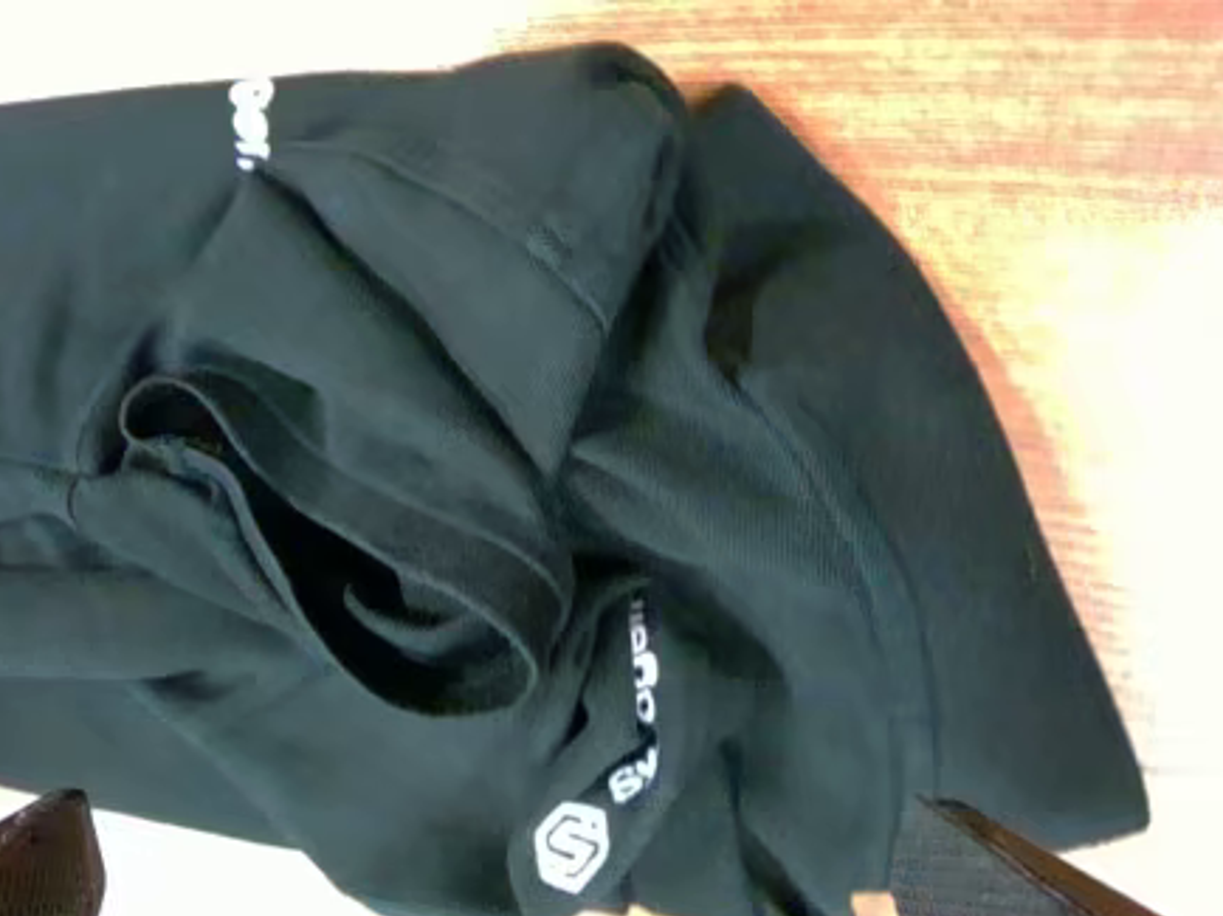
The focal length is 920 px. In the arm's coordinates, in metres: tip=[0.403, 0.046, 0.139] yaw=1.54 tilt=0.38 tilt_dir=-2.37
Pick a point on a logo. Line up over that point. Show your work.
Logo: at (573, 844)
Where the gripper would land: (656, 594)
Gap right in the picture ≈ -0.013 m
Gap up in the picture ≈ -0.050 m
Picture right, in the arm's axes = (cos(yaw), sin(yaw)) = (cos(1.54), sin(1.54)) = (0.031, 1.000)
Picture up, in the arm's axes = (-sin(yaw), cos(yaw)) = (-1.000, 0.031)
Move = gap right × picture right + gap up × picture up = -0.013 × (0.031, 1.000) + (-0.050) × (-1.000, 0.031) = (0.050, -0.015) m
Goal = tip + move = (0.403, 0.046) + (0.050, -0.015) = (0.453, 0.031) m
Distance to move = √(0.050² + (-0.015)²) = 0.052 m
Lined up to begin with (within 0.02 m)? 0.052 ≥ 0.02, so no
